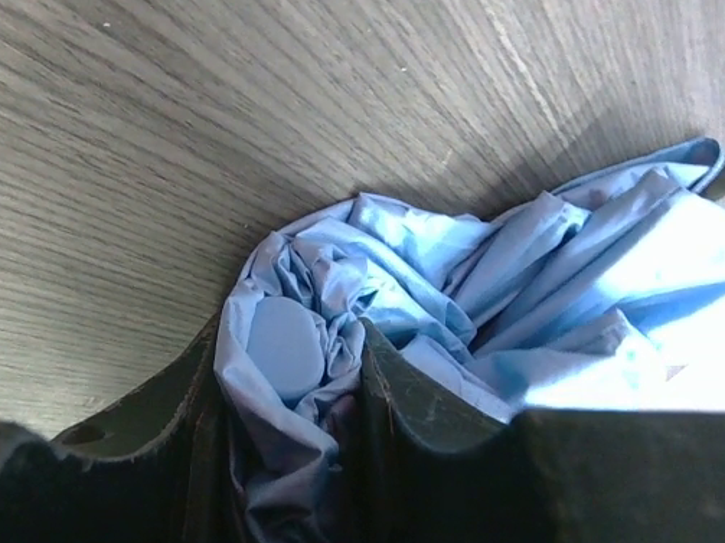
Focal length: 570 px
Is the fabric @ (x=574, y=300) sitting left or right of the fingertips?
right
